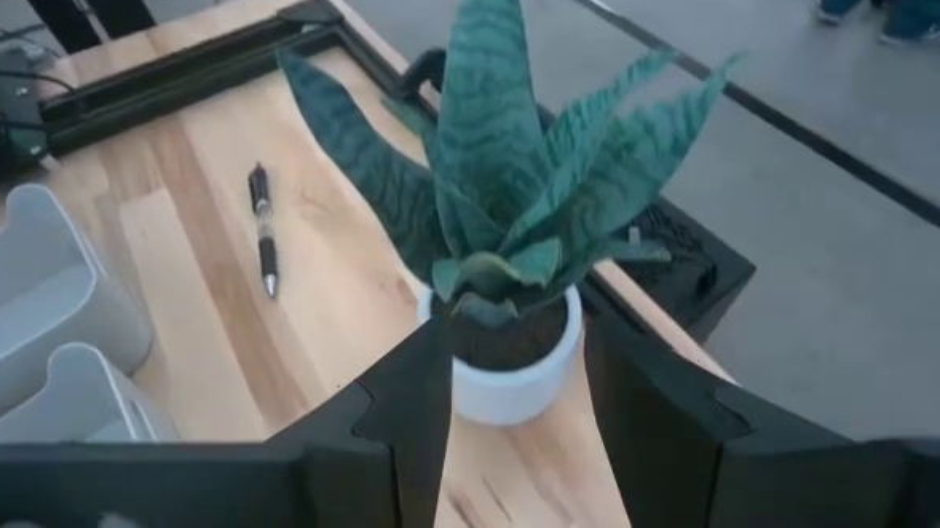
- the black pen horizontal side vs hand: left
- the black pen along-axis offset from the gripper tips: 0.32 m
